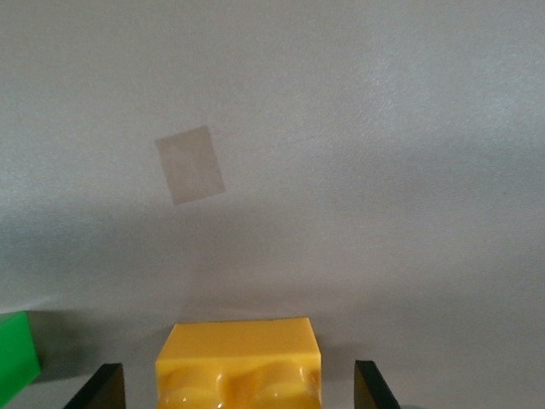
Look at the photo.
farther from lens, the yellow block or the surface at <159, 259> - The surface at <159, 259>
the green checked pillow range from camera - Not visible
the surface at <299, 297> depth value - 17.7 centimetres
